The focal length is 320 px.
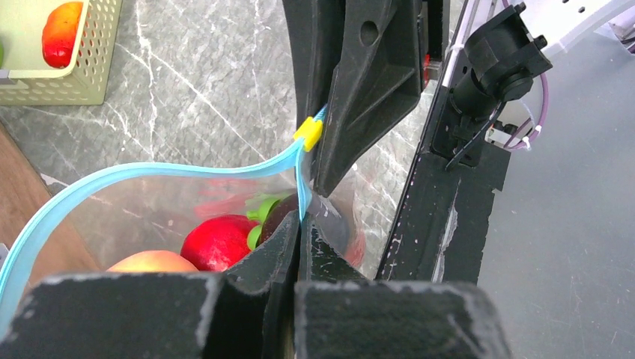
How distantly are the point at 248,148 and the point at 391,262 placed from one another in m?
0.238

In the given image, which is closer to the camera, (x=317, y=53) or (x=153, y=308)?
(x=153, y=308)

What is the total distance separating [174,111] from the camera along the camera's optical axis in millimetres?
444

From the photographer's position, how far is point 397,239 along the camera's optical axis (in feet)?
1.348

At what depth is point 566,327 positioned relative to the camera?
0.392 meters

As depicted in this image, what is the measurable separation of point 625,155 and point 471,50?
32.0 cm

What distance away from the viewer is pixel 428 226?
41.9 centimetres

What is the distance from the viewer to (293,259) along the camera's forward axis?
0.313 ft

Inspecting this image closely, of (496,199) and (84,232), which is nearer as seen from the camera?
(84,232)

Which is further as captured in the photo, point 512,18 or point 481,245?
point 481,245

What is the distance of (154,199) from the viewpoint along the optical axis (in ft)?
1.316

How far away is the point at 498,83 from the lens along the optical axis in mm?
370

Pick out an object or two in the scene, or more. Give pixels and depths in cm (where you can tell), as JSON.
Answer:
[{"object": "zipper", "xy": [187, 168]}, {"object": "zip-top bag", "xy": [135, 202], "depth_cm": 39.8}]

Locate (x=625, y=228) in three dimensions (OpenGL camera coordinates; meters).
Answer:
(0.427, -0.065, -0.443)

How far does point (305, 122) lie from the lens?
6.21 inches

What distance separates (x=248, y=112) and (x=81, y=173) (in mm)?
226

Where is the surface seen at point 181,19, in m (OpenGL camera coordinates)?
(-0.209, 0.251, -0.497)

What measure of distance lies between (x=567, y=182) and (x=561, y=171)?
17mm
